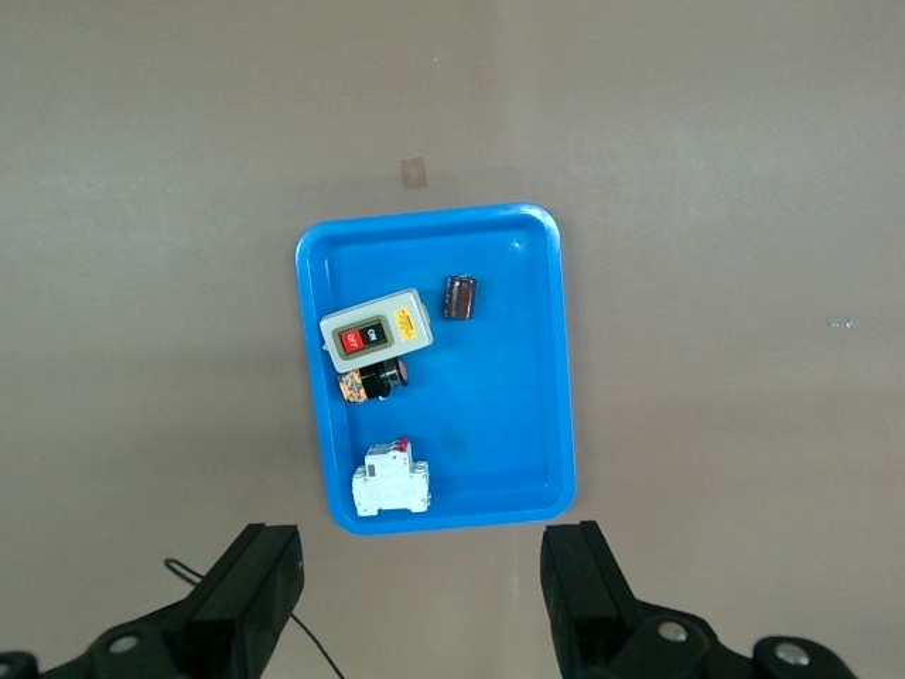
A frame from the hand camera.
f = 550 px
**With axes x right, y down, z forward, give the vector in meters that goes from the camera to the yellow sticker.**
-0.051, -0.026, 0.528

